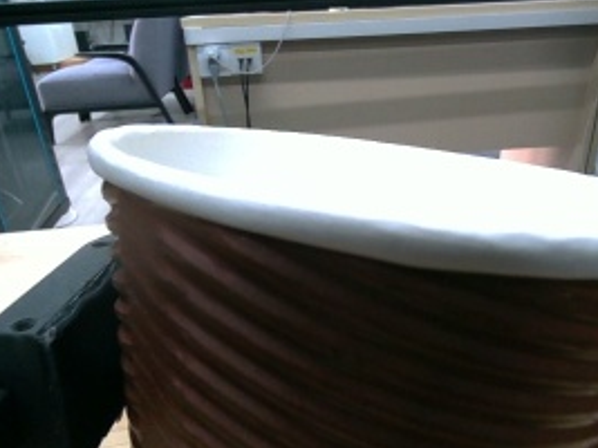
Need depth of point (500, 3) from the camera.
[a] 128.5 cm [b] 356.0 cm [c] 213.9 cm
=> a
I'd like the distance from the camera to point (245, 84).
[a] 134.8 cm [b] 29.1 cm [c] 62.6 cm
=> a
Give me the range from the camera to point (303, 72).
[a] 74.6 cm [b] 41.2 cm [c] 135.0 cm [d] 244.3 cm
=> c
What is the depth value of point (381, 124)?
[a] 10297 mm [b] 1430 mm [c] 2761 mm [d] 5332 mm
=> b
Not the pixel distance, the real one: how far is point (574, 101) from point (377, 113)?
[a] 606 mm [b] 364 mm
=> a
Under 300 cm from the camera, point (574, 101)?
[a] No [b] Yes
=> b
